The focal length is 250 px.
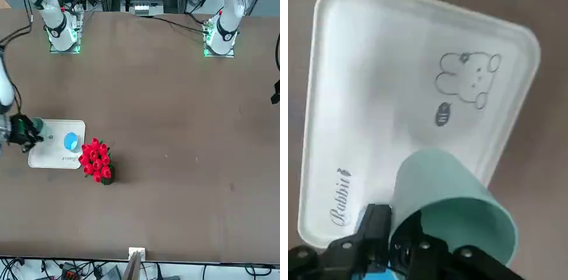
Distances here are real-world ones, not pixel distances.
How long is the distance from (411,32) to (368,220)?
0.179 metres

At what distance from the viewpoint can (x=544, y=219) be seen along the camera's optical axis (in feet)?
1.239

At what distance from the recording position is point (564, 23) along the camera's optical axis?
0.848 ft

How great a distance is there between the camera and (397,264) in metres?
0.113

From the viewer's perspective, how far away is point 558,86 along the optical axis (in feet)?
0.945

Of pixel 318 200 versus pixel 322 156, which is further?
pixel 318 200

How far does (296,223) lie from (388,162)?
14.5 centimetres

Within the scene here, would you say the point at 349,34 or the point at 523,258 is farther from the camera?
the point at 523,258

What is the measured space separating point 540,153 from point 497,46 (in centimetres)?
15.1

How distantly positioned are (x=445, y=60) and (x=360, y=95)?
93 millimetres

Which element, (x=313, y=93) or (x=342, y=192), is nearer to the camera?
(x=313, y=93)

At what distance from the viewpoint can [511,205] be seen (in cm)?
35.3

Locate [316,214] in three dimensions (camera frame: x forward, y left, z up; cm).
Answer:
(29.6, 13.9, -9.4)

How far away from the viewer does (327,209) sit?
296 millimetres

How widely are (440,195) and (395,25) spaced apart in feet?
0.565

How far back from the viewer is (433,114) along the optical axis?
0.890 ft

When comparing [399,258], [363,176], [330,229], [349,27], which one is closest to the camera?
[399,258]

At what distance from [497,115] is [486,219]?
0.149 metres

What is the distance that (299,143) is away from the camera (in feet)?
0.840

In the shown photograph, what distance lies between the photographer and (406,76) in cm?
24.8

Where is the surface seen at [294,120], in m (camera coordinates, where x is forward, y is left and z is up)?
(0.245, 0.139, 0.020)

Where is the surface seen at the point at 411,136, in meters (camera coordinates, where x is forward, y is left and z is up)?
(0.277, 0.020, 0.004)

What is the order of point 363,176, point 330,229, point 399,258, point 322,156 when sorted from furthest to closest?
point 330,229 → point 363,176 → point 322,156 → point 399,258
